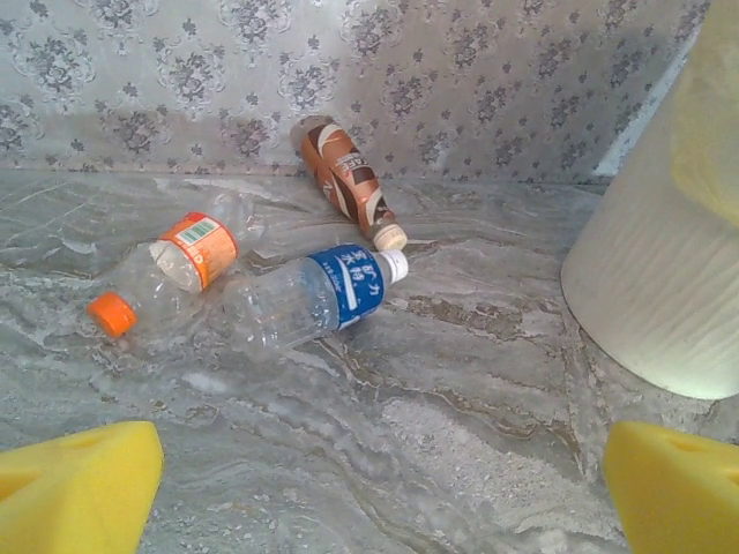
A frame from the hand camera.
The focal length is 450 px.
Query: Which way must the blue label move to reach the green barcode, left or right?
Result: Left
Query: Does the gripper undershoot the blue label with its fingertips when it advances 10 cm in its pointing direction? True or false?
Result: True
